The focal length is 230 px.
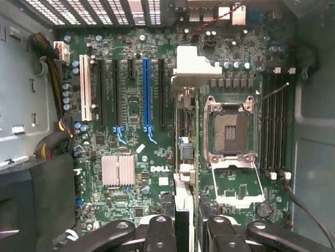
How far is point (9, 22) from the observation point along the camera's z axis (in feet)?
0.743

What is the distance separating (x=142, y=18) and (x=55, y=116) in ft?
0.560

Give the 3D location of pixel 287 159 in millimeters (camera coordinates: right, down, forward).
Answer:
(174, 48, 329)

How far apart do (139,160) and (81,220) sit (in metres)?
0.122

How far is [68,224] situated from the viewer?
0.282 meters

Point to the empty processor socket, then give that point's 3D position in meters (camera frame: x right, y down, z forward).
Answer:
(231, 131), at (0.091, 0.008, 0.327)

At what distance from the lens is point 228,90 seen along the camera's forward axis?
32.4 centimetres

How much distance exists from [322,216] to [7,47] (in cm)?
38.4

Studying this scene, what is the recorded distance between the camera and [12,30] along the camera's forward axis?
23.0 cm

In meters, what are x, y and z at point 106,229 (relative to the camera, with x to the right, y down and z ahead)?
(-0.026, 0.043, 0.096)

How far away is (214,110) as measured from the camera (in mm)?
319

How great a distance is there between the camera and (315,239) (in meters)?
0.276

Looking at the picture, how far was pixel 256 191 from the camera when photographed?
0.334m

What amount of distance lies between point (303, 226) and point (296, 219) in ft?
0.057

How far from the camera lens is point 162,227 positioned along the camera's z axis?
0.099m

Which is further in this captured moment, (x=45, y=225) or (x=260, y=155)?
(x=260, y=155)

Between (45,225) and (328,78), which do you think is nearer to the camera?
(45,225)

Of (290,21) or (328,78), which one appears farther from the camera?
(290,21)
